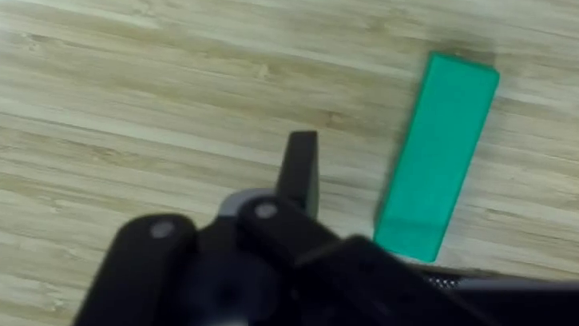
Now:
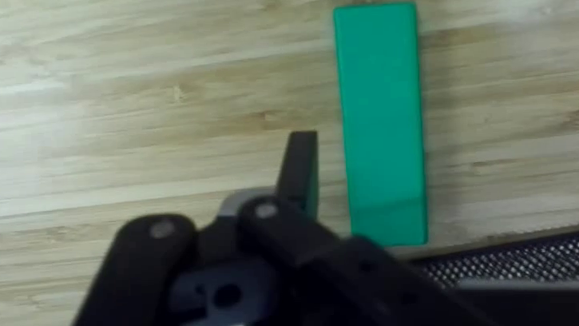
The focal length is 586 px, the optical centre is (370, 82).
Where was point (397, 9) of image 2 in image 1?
[485, 72]
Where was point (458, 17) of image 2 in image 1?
[522, 92]
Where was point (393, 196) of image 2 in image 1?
[424, 219]
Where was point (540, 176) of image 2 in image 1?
[535, 236]
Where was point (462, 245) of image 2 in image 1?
[453, 270]
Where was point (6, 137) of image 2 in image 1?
[88, 54]
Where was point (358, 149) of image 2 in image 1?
[412, 174]
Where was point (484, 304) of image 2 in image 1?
on the gripper
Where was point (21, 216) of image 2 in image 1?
[74, 127]
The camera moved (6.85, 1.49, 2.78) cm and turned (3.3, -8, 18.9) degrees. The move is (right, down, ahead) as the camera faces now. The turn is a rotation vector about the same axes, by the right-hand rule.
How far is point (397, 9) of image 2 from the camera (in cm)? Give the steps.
Same point in image 1: (485, 72)
Lens distortion: small
With the camera's turn undone = (485, 72) rotated by (-3.3, 8, -18.9) degrees = (567, 54)
Parallax in x = 567 - 397 = 170 px
Pixels from centre = 567 - 370 = 197 px
Depth = (focal length · move right - pixels from centre · move ahead) / parallax = (586 · 6.85 - 197 · 2.78) / 170 = (4014.1 - 547.66) / 170 = 3466.44 / 170 = 20.4 cm
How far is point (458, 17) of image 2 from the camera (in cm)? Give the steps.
Same point in image 1: (522, 92)
Lens distortion: small
With the camera's turn undone = (522, 92) rotated by (-3.3, 8, -18.9) degrees = (612, 60)
Parallax in x = 612 - 458 = 154 px
Pixels from centre = 612 - 370 = 242 px
Depth = (focal length · move right - pixels from centre · move ahead) / parallax = (586 · 6.85 - 242 · 2.78) / 154 = (4014.1 - 672.76) / 154 = 3341.34 / 154 = 21.7 cm
